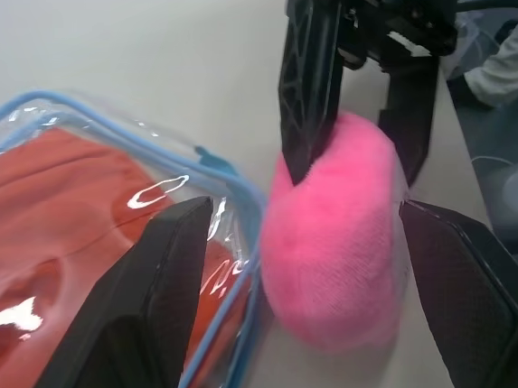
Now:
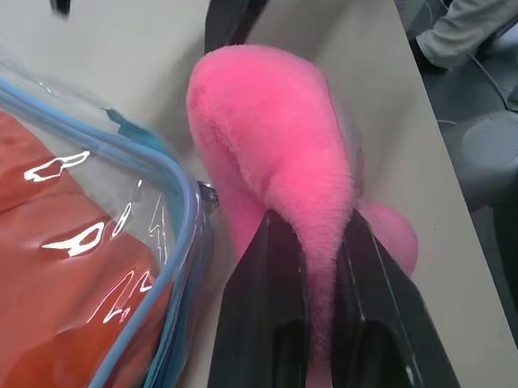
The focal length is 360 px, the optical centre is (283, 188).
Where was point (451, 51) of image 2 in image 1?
[500, 90]
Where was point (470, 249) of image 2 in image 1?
hidden
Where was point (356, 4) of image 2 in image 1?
hidden
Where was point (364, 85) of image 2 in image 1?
hidden
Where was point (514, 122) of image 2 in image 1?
out of view
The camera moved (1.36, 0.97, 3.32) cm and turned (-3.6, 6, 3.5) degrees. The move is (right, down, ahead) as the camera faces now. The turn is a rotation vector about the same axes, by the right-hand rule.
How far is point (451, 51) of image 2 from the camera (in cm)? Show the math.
Same point in image 1: (500, 90)
Lens distortion: small
Without the rotation = (500, 90) rotated by (3.6, -6, -3.5) degrees = (448, 60)
Shift in y = 60 - 51 = 9 px, too small to triangulate
Depth: about 100.5 cm
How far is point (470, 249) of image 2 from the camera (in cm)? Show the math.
Same point in image 1: hidden, so can't triangulate
Depth: about 18.2 cm
